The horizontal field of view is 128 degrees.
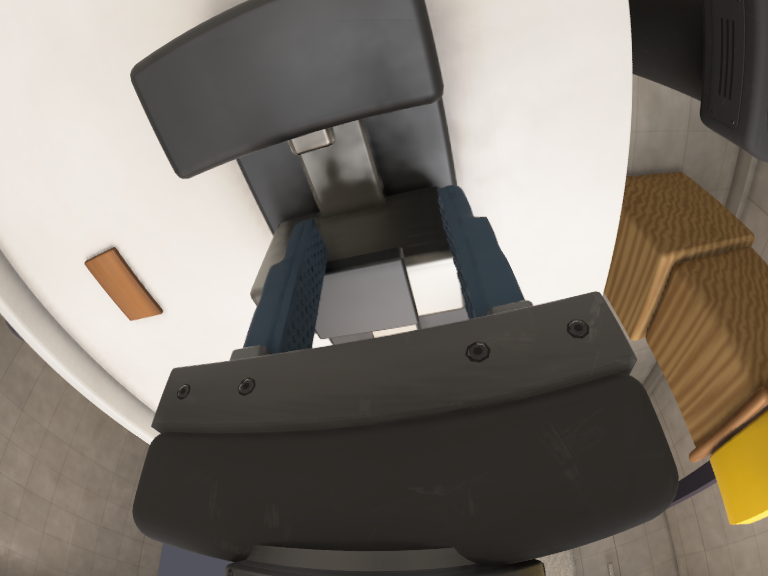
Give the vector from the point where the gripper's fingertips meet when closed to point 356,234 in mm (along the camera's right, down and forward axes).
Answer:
(-13, 2, 27)

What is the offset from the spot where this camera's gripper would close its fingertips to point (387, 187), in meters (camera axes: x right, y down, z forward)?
(0.004, -0.031, 0.052)

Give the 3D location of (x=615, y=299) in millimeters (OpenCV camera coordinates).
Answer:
(863, 43, 1076)

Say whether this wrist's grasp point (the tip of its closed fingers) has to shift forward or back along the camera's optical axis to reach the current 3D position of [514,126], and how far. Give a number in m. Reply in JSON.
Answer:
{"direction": "forward", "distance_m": 0.044}

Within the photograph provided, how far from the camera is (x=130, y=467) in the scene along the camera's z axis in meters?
2.561

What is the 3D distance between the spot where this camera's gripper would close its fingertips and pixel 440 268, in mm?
35

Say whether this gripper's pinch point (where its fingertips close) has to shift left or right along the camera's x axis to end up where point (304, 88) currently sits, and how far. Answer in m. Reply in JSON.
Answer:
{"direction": "left", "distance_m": 0.025}

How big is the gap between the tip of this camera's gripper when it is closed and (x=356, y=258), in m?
0.020

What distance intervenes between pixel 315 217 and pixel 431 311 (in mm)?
93

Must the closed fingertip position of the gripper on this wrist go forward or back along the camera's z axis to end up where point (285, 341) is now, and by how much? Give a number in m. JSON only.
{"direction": "back", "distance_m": 0.051}

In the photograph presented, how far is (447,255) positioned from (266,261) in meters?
0.099

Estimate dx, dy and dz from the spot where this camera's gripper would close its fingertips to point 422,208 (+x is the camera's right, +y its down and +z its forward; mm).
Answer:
(23, -13, 31)

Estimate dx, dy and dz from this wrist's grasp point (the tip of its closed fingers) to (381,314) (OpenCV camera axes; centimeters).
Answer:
(0.1, 4.3, 1.8)

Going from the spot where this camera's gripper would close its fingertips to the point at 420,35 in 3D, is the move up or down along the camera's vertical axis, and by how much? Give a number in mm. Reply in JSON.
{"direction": "up", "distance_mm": 52}

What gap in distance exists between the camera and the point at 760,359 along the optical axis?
0.439 metres

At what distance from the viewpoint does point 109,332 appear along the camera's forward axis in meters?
0.343

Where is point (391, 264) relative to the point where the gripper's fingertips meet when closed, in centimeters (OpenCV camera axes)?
(0.5, 2.0, -0.3)

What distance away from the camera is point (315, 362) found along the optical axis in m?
0.071

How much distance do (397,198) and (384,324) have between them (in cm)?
7.6

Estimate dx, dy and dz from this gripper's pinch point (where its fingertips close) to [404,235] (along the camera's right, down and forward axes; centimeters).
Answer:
(1.2, 0.4, 1.6)
